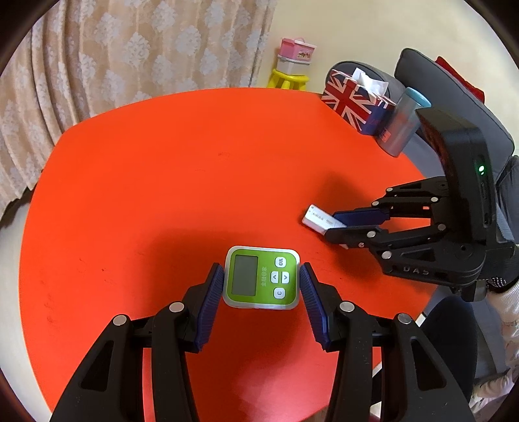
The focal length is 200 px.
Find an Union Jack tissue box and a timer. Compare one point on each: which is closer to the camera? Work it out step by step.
Union Jack tissue box: at (351, 104), depth ≈ 36.0 cm
Timer: at (261, 281), depth ≈ 11.8 cm
Comparison: 11.8 < 36.0
Closer: timer
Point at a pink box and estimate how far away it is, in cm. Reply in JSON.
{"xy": [296, 52], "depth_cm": 99.2}
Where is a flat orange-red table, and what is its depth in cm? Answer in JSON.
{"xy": [146, 195], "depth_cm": 18.6}
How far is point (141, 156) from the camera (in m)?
0.216
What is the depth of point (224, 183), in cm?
21.5
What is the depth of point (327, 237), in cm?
18.6
